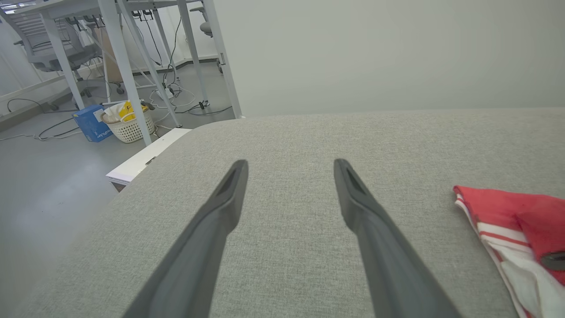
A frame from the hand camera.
What's the distance to the spot at <72, 156> from the camera position?
(A) 2.34 metres
(B) 0.91 metres
(C) 1.46 metres
C
What's the camera depth reading for the spot at <414, 231>?
(A) 1.68 metres
(B) 0.41 metres
(C) 0.20 metres
(D) 0.83 metres
C
How far does the spot at <114, 287> lie from the point of view of this shot?
(A) 0.20 metres
(B) 0.42 metres
A
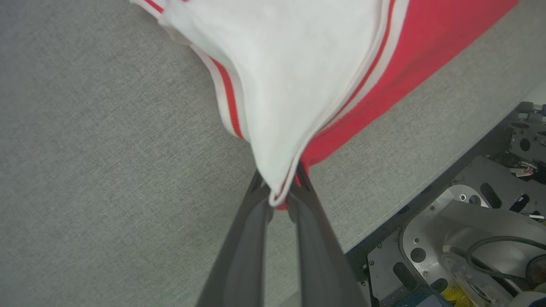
What's the distance to the spot at <195, 270> from the camera position?
(A) 0.22 metres
(B) 0.15 metres
B
What's the camera depth reading for the spot at <149, 243>?
(A) 0.14 metres
(B) 0.07 metres
A
How far does the spot at <105, 85> lie from the point of view of this shot?
(A) 0.14 metres
(B) 0.08 metres
A
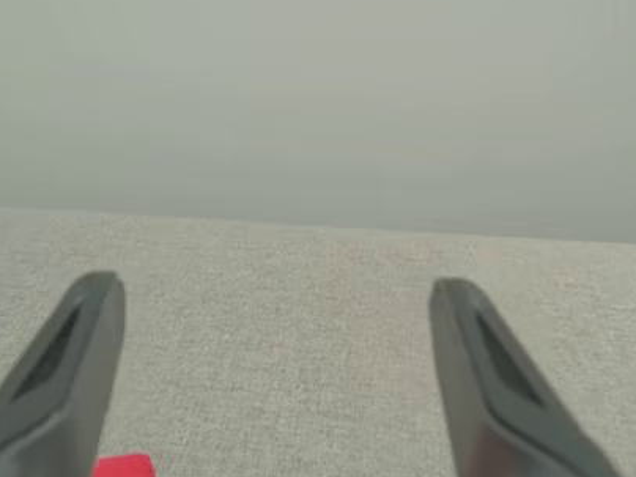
What's the distance to the spot at <93, 32> from the camera position?
(A) 3.13 metres
(B) 0.69 metres
(C) 1.14 metres
(D) 1.89 metres
B
What's the camera depth reading for the spot at <413, 441>?
(A) 0.31 metres
(B) 1.12 metres
(C) 0.59 metres
A
How far does the spot at <230, 403> lie from the point of view of this shot?
(A) 0.07 metres
(B) 0.03 metres
(C) 0.15 metres
(D) 0.33 metres
D
